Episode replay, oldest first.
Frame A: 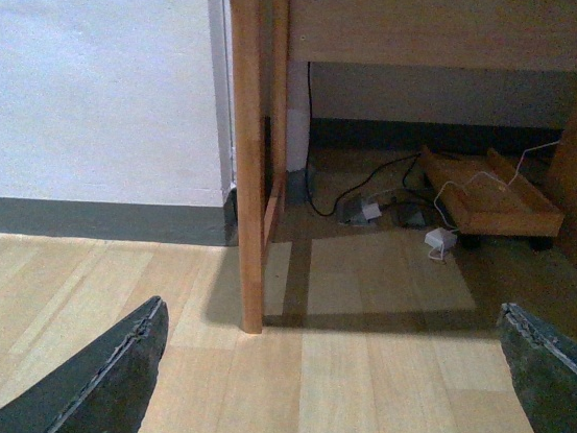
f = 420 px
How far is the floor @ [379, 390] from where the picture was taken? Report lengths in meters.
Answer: 0.660
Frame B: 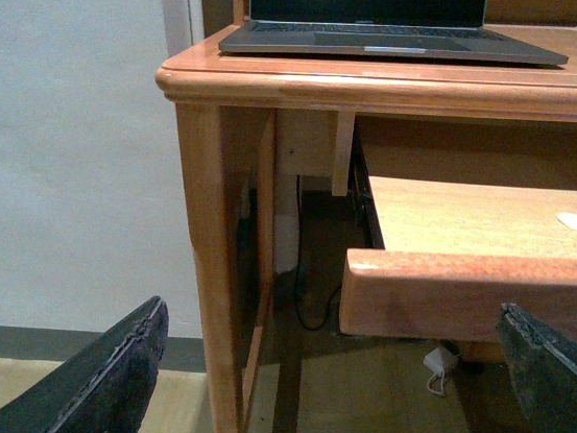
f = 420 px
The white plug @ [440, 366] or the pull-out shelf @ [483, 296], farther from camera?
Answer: white plug
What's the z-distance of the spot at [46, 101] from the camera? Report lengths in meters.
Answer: 0.643
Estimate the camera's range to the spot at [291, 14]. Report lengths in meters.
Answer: 0.541
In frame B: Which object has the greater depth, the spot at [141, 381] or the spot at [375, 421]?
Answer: spot at [375, 421]
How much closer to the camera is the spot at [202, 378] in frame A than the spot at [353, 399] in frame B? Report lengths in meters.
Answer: 0.234
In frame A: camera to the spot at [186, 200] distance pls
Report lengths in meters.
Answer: 1.119
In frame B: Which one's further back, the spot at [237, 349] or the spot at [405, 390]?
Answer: spot at [405, 390]
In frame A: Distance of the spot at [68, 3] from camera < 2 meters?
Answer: yes
